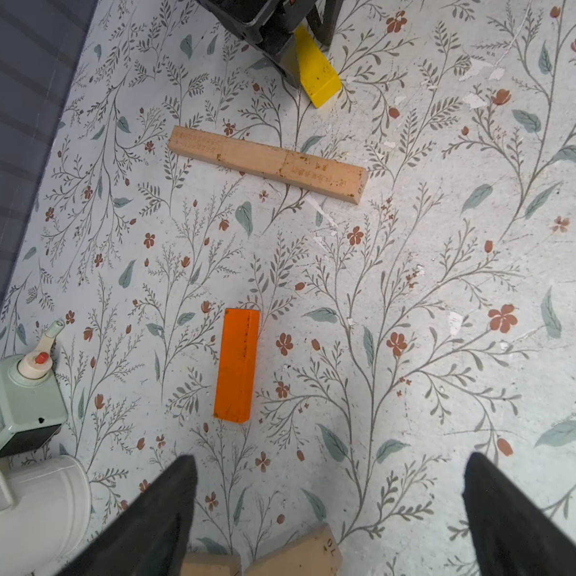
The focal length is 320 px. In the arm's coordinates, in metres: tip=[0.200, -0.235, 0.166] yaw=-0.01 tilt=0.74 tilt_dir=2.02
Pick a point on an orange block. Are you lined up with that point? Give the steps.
Orange block: pixel (237, 364)
Where the gripper would land if lowered straight down: (407, 398)
Offset right in the image ≈ -0.138 m
Offset up in the image ≈ 0.022 m
Image right, in the arm's axes = (cos(yaw), sin(yaw)) = (cos(-0.01), sin(-0.01)) = (1.000, -0.010)
Image up, in the arm's axes = (-sin(yaw), cos(yaw)) = (0.010, 1.000)
Move = offset right · image right + offset up · image up = -0.138 · (1.000, -0.010) + 0.022 · (0.010, 1.000) = (-0.138, 0.023) m
Goal = tip + move = (0.200, -0.235) + (-0.138, 0.023) = (0.062, -0.212) m
Length of the move = √((-0.138)² + 0.023²) = 0.140 m
Lined up (within 0.02 m)? 0.140 ≥ 0.02, so no
